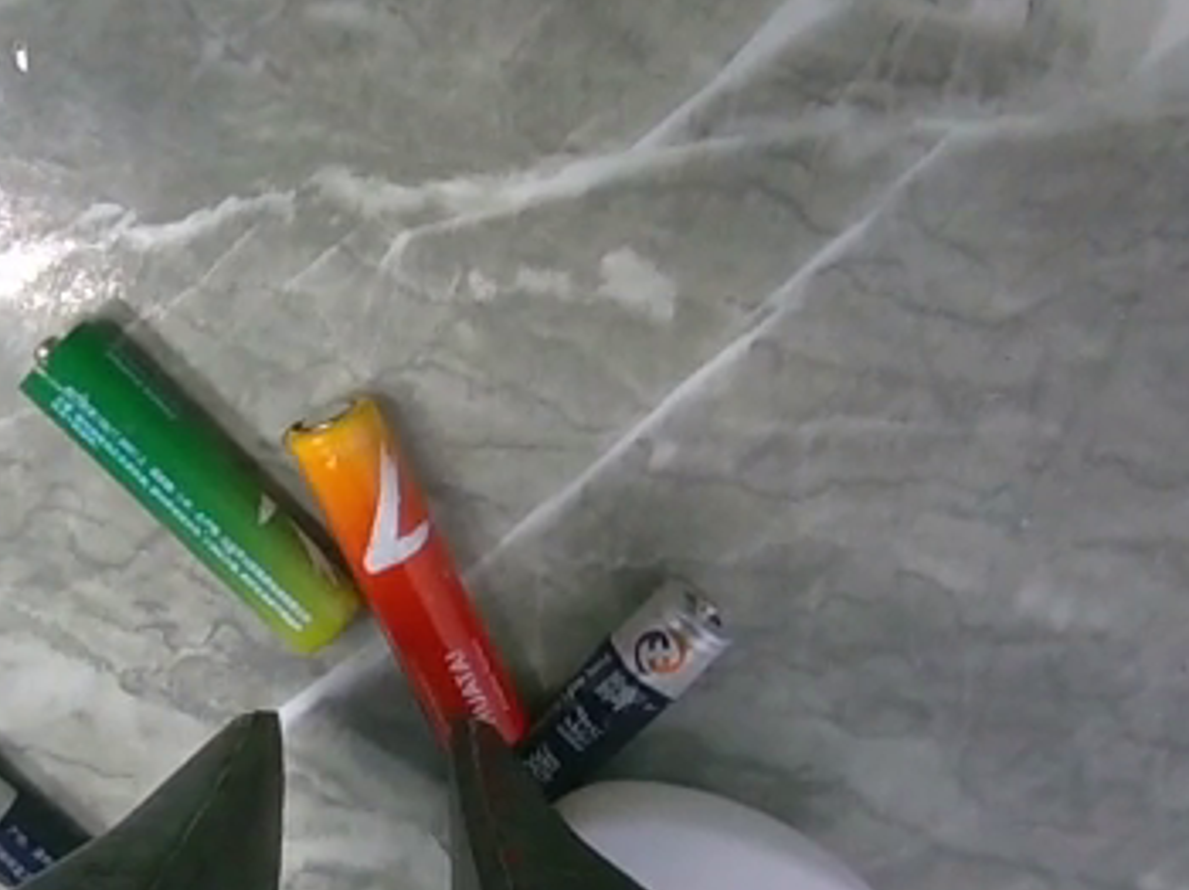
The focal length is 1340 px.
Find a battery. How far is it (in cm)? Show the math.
Pixel: (96, 385)
Opposite edges: (51, 343), (348, 622)
Apparent size = sqrt((348 - 51)^2 + (622 - 343)^2) = 407 px
True size: about 4.4 cm
Distance = focal length * true size / apparent size = 1340 * 4.4 / 407 = 14.5 cm
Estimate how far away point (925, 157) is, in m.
0.128
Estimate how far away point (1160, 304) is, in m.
0.132
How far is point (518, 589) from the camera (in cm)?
15.3
